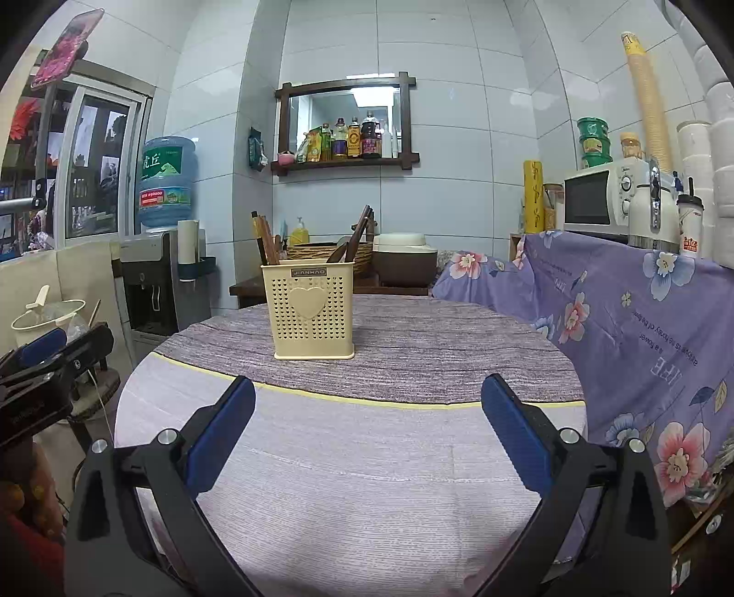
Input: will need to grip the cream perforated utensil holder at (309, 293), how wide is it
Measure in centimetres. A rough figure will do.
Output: 13 cm
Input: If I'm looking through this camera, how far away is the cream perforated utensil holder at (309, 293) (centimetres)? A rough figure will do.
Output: Approximately 42 cm.
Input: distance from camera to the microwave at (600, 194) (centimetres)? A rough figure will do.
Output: 66 cm from the camera.
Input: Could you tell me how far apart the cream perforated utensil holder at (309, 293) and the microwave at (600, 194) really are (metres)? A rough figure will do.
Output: approx 0.97 m
